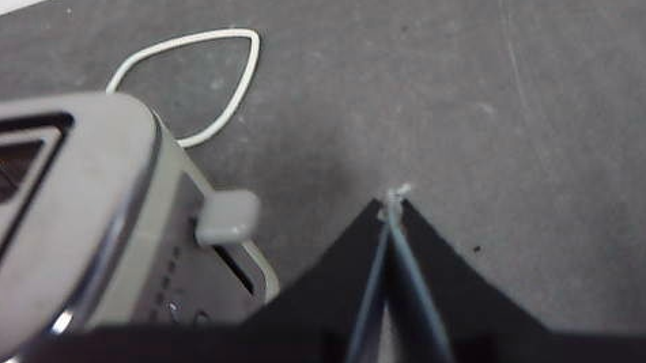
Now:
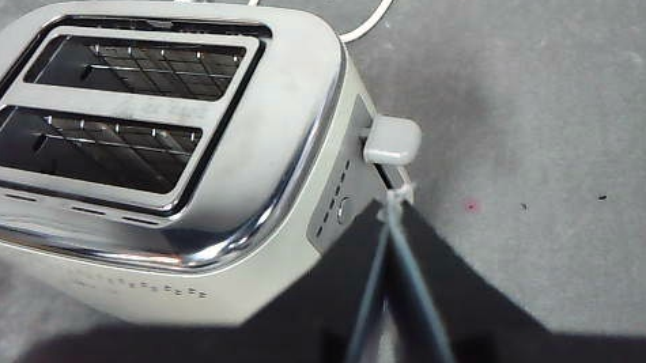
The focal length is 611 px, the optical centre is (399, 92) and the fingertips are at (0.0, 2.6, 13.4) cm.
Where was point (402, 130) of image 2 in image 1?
[239, 203]
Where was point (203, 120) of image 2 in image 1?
out of view
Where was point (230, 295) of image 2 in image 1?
out of view
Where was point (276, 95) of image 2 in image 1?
[77, 183]
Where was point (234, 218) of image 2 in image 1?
[23, 330]
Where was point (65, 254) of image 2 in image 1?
out of view
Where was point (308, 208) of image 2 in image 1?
[123, 307]
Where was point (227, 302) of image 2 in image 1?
out of view
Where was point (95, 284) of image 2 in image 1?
out of view
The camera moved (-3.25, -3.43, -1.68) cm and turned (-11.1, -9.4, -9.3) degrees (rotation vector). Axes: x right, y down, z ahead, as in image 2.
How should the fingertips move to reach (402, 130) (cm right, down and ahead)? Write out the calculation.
Match in image 1: (239, 203)
Lens distortion: small
Without the rotation = (239, 203) rotated by (11.1, 9.4, 9.3) degrees = (338, 64)
Disparity in y = 64 - 130 = -66 px
Pixels from centre = 64 - 92 = -28 px
Depth = (focal length * move down - pixels from centre * move ahead) / disparity = (611 * (-3.43) - (-28) * (-1.68)) / (-66) = (-2095.73 - 47.04) / (-66) = -2142.77 / (-66) = 32.5 cm
Right of the camera = (x - centre x) * depth / focal length = (402 - 399) * 32.5 / 611 = 0.2 cm
Down from the camera = (y - centre y) * depth / focal length = (130 - 92) * 32.5 / 611 = 2.0 cm
From the fingertips = (right, down, depth) - fingertips = (0.2, 2.0, 32.5) - (0.0, 2.6, 13.4) = (0.2, -0.6, 19.1) cm
If I closed now, would that point be between the fingertips? no
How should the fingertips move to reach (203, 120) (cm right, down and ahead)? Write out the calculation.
Match in image 1: out of view, so can't triangulate
Depth by eye ≈ 29.8 cm
Right of the camera = (x - centre x) * depth / focal length = (203 - 399) * 29.8 / 611 = -9.6 cm
Down from the camera = (y - centre y) * depth / focal length = (120 - 92) * 29.8 / 611 = 1.4 cm
From the fingertips = (right, down, depth) - fingertips = (-9.6, 1.4, 29.8) - (0.0, 2.6, 13.4) = (-9.6, -1.2, 16.4) cm
If I closed now, would that point be between the fingertips? no
